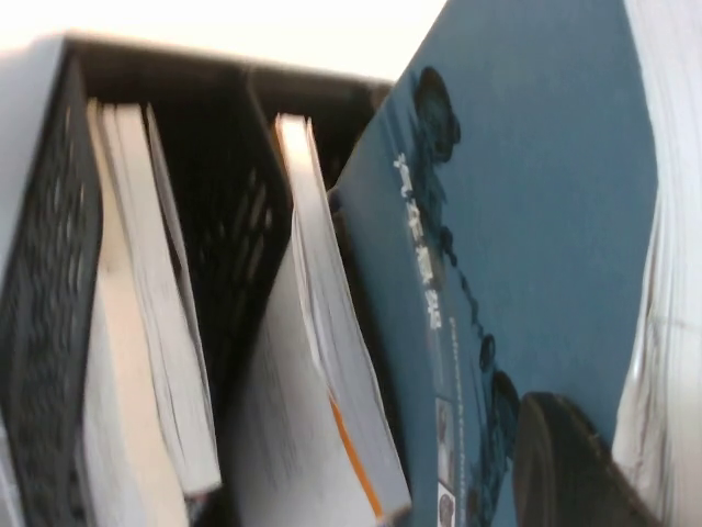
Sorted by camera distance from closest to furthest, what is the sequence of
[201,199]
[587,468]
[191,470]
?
1. [587,468]
2. [191,470]
3. [201,199]

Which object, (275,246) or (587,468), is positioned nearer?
(587,468)

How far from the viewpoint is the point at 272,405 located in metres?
0.342

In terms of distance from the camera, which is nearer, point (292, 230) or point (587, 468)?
point (587, 468)

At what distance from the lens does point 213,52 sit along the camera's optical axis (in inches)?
13.45

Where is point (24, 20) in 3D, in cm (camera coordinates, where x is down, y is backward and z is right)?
(-10.6, -28.1, -13.6)

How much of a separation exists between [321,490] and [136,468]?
3.60 inches

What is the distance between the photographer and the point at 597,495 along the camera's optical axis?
77 mm

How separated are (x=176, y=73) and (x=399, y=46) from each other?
0.142 meters

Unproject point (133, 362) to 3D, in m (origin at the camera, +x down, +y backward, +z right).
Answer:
(0.035, -0.257, -0.082)

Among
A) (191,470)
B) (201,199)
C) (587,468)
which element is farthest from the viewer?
(201,199)

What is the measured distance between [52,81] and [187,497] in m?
0.205

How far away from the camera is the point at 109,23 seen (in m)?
0.301

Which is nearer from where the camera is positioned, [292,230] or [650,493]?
[650,493]

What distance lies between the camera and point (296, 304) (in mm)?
305

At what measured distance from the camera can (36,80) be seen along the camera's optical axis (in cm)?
31.1

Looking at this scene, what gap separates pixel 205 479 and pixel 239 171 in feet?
0.557

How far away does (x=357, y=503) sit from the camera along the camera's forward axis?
0.267 metres

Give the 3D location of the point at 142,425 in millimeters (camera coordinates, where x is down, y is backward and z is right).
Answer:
(56, -245, -75)

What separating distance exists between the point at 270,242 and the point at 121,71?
0.108 meters

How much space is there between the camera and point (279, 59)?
36.7cm

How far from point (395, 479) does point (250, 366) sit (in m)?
0.134

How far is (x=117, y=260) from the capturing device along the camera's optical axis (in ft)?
0.907
